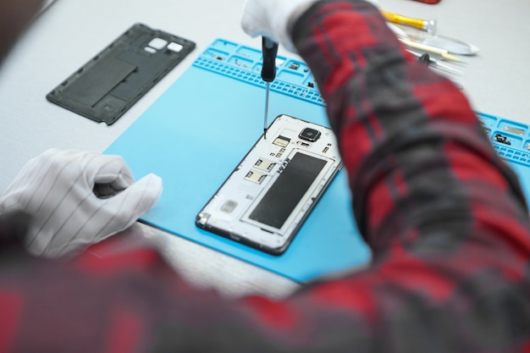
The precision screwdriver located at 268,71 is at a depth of 33.1 inches.
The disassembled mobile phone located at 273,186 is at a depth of 32.6 inches.
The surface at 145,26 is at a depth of 39.8 inches.
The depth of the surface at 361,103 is 25.3 inches.
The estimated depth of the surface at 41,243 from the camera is 30.1 inches.
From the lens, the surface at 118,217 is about 31.0 inches away.
